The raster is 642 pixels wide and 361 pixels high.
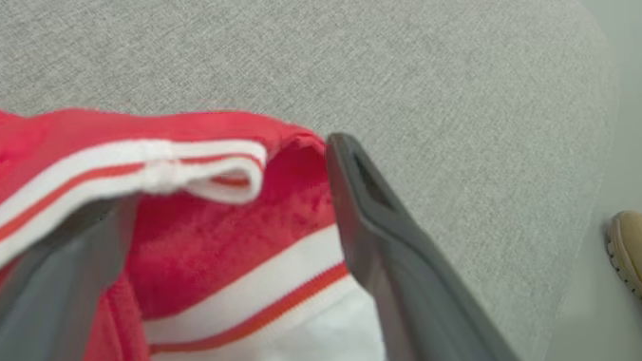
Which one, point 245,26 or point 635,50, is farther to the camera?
point 635,50

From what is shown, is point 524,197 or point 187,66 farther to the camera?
point 524,197

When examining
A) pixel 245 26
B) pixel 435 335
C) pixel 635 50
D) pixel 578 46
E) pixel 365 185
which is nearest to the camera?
pixel 435 335

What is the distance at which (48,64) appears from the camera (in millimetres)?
158

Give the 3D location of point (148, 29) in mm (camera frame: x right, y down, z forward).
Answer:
(-74, -66, 186)

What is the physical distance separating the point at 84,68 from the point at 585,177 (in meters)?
0.319

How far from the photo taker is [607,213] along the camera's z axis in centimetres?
91.1

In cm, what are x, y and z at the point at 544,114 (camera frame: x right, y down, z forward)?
(14.3, -4.5, 32.9)

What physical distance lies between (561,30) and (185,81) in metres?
0.323

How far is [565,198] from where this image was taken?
31.7 cm

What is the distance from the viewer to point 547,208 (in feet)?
0.987

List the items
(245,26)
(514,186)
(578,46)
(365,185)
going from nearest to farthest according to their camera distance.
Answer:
(365,185)
(245,26)
(514,186)
(578,46)

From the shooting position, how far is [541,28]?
1.211 feet

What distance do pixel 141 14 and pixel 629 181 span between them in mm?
1050

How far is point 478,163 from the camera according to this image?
0.271m

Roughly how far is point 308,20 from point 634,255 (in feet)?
2.619

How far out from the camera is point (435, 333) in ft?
0.227

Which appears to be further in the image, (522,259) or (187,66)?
(522,259)

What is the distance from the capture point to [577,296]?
792 mm

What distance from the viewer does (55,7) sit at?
0.548 ft

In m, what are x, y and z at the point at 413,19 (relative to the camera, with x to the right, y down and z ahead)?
(0.056, -0.098, 0.286)

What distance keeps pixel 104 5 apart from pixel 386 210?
161mm

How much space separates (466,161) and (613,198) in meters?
0.816
